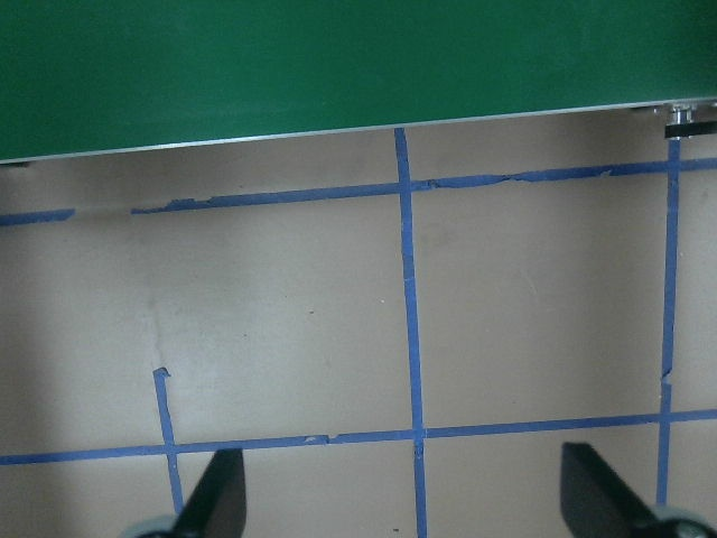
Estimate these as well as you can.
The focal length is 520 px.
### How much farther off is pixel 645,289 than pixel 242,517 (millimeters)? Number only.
333

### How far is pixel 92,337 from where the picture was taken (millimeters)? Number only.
491

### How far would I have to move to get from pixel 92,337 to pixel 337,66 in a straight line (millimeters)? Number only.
339

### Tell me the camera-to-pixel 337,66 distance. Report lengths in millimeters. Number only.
379

